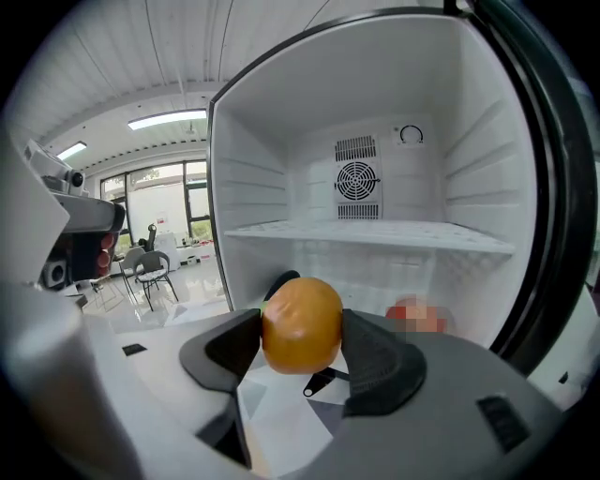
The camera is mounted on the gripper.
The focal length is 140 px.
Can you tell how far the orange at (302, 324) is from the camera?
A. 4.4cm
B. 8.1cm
B. 8.1cm
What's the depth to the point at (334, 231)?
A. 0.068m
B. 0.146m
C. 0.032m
B. 0.146m
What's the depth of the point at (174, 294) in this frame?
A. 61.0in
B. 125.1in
A. 61.0in
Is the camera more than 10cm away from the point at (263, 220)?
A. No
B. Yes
B. Yes
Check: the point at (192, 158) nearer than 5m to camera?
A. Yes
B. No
A. Yes
